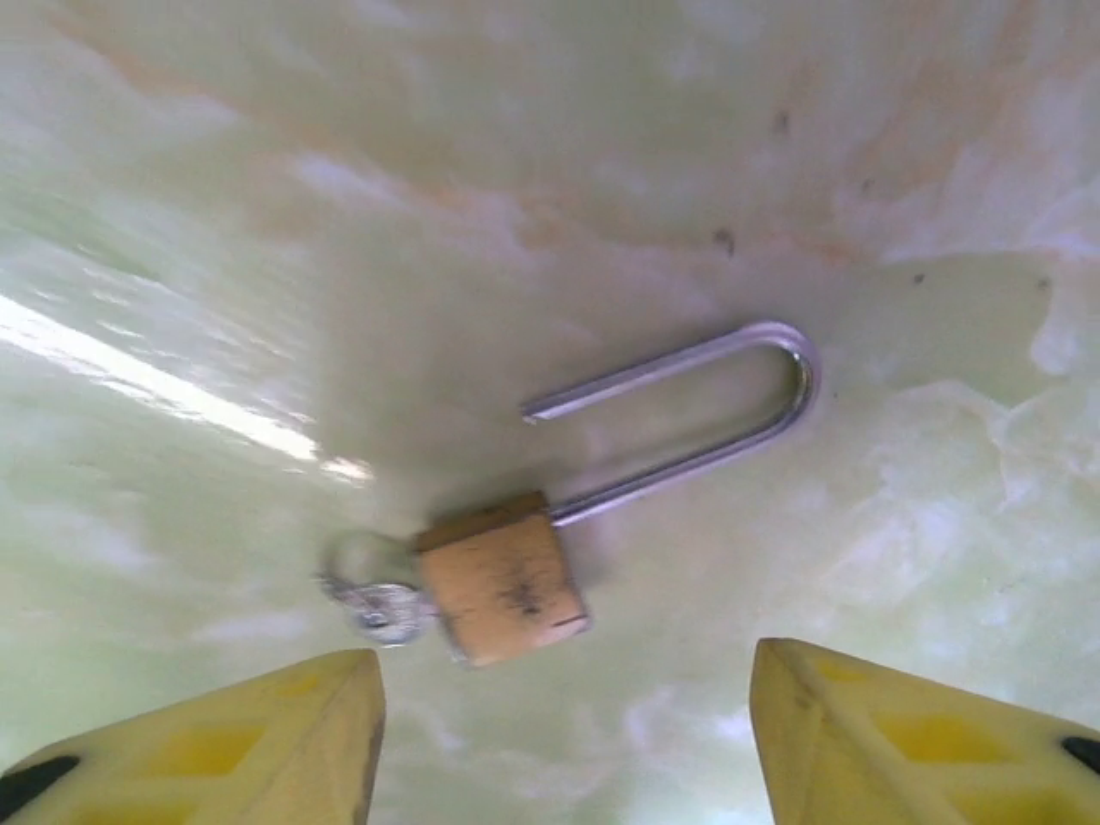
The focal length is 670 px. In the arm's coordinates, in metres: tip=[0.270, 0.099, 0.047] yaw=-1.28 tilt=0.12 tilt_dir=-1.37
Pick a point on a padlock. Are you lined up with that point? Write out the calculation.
Padlock: at (502, 580)
Where the gripper would land: (546, 550)
Offset right in the picture ~ -0.009 m
Offset up in the picture ~ -0.005 m
Picture right, in the arm's axes = (cos(yaw), sin(yaw)) = (cos(-1.28), sin(-1.28)) = (0.287, -0.958)
Picture up, in the arm's axes = (-sin(yaw), cos(yaw)) = (0.958, 0.287)
Move = offset right * picture right + offset up * picture up = -0.009 * (0.287, -0.958) + (-0.005) * (0.958, 0.287) = (-0.007, 0.007) m
New position = tip + move = (0.270, 0.099) + (-0.007, 0.007) = (0.263, 0.106) m
Distance to move = sqrt((-0.007)**2 + 0.007**2) = 0.010 m
Lined up (within 0.02 m)? 0.010 < 0.02, so yes
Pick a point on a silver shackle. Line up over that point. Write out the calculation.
Silver shackle: at (696, 463)
Where the gripper would land: (546, 550)
Offset right in the picture ~ 0.030 m
Offset up in the picture ~ 0.009 m
Picture right, in the arm's axes = (cos(yaw), sin(yaw)) = (cos(-1.28), sin(-1.28)) = (0.287, -0.958)
Picture up, in the arm's axes = (-sin(yaw), cos(yaw)) = (0.958, 0.287)
Move = offset right * picture right + offset up * picture up = 0.030 * (0.287, -0.958) + 0.009 * (0.958, 0.287) = (0.017, -0.026) m
New position = tip + move = (0.270, 0.099) + (0.017, -0.026) = (0.287, 0.073) m
Distance to move = sqrt(0.017**2 + (-0.026)**2) = 0.031 m
Already lined up (within 0.02 m)? 0.031 >= 0.02, so no
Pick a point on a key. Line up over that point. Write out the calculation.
Key: at (370, 602)
Where the gripper would land: (546, 550)
Offset right in the picture ~ -0.035 m
Offset up in the picture ~ -0.017 m
Picture right, in the arm's axes = (cos(yaw), sin(yaw)) = (cos(-1.28), sin(-1.28)) = (0.287, -0.958)
Picture up, in the arm's axes = (-sin(yaw), cos(yaw)) = (0.958, 0.287)
Move = offset right * picture right + offset up * picture up = -0.035 * (0.287, -0.958) + (-0.017) * (0.958, 0.287) = (-0.026, 0.029) m
New position = tip + move = (0.270, 0.099) + (-0.026, 0.029) = (0.244, 0.128) m
Distance to move = sqrt((-0.026)**2 + 0.029**2) = 0.039 m
Already lined up (within 0.02 m)? 0.039 >= 0.02, so no
